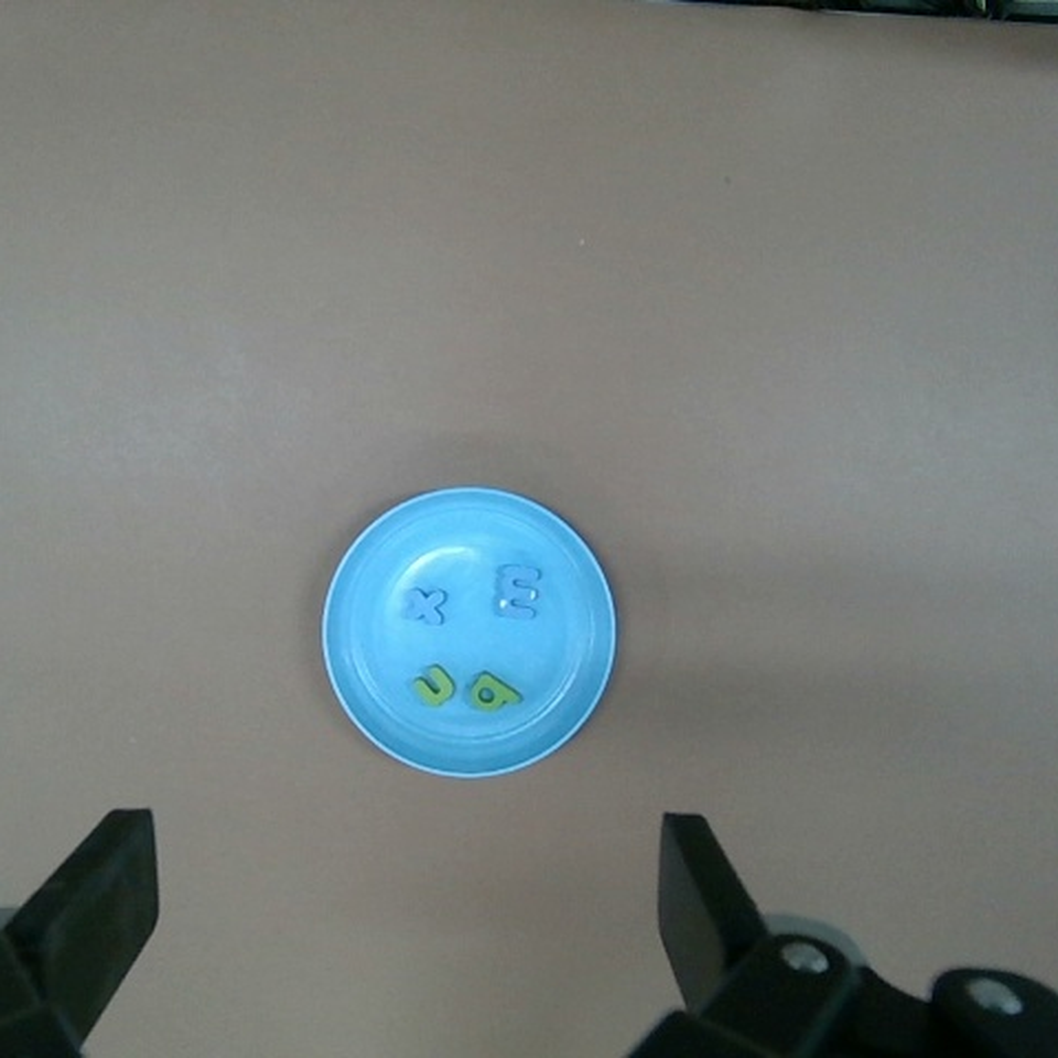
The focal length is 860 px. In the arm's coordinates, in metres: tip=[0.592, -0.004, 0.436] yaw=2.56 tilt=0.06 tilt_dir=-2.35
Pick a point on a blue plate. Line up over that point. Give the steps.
Blue plate: at (470, 616)
Where the gripper would land: (440, 612)
Offset right in the image ≈ 0.020 m
Offset up in the image ≈ -0.003 m
Image right, in the arm's axes = (cos(yaw), sin(yaw)) = (cos(2.56), sin(2.56)) = (-0.836, 0.549)
Image up, in the arm's axes = (-sin(yaw), cos(yaw)) = (-0.549, -0.836)
Move = offset right · image right + offset up · image up = 0.020 · (-0.836, 0.549) + (-0.003) · (-0.549, -0.836) = (-0.015, 0.013) m
New position = tip + move = (0.592, -0.004) + (-0.015, 0.013) = (0.577, 0.009) m
Distance to move = √((-0.015)² + 0.013²) = 0.01985 m
Lined up before the move (within 0.02 m)? 0.01985 < 0.02, so yes
